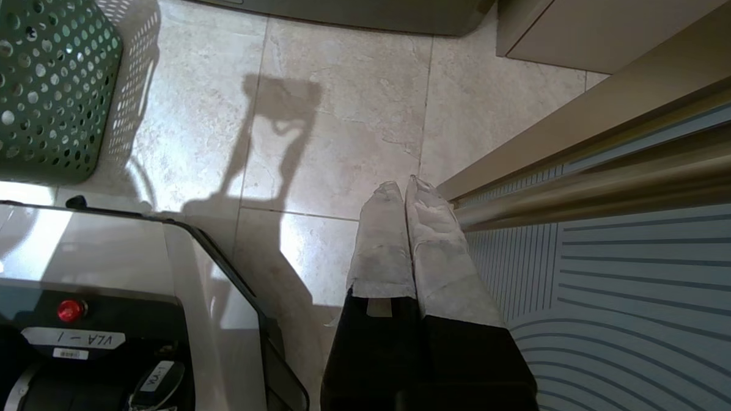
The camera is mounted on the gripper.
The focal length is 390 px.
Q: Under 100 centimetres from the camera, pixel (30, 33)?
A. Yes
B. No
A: A. Yes
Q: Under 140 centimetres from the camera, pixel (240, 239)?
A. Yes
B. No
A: A. Yes
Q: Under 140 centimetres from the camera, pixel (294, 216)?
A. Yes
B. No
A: A. Yes
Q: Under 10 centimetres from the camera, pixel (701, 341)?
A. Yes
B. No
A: B. No
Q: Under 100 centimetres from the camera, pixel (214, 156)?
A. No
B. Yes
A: B. Yes
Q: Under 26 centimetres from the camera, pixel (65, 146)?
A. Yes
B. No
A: B. No
